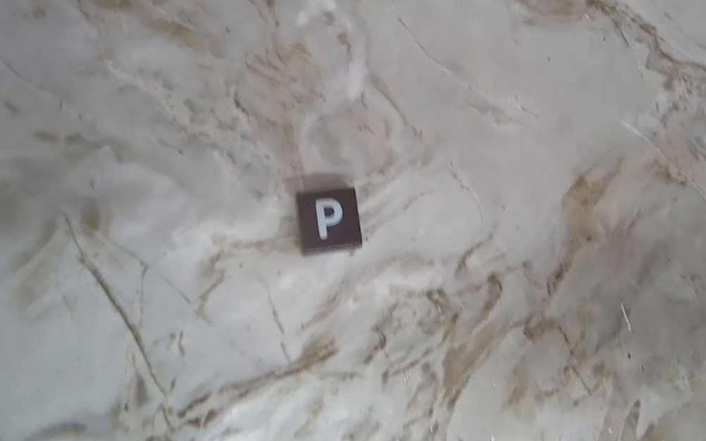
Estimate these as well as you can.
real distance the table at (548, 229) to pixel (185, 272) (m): 0.202
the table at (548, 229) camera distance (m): 0.276
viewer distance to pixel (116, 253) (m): 0.239
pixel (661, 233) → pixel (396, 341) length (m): 0.189
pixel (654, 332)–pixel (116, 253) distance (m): 0.307
